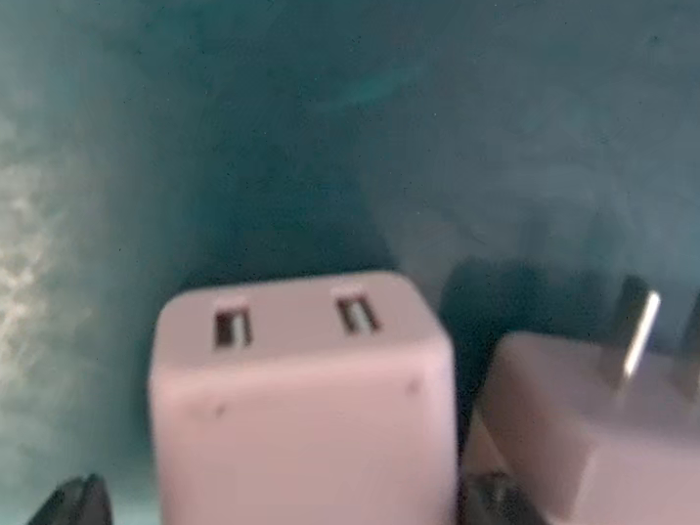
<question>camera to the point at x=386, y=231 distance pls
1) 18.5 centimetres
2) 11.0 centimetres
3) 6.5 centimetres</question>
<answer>2) 11.0 centimetres</answer>
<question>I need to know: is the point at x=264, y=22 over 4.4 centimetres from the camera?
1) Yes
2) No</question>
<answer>1) Yes</answer>
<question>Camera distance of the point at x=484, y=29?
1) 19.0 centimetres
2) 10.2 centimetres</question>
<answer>2) 10.2 centimetres</answer>
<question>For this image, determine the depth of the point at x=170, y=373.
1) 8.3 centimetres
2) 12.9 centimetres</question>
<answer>1) 8.3 centimetres</answer>
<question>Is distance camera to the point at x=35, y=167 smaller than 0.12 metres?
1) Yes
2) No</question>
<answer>1) Yes</answer>
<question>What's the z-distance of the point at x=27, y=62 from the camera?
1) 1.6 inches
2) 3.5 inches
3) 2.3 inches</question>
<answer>2) 3.5 inches</answer>
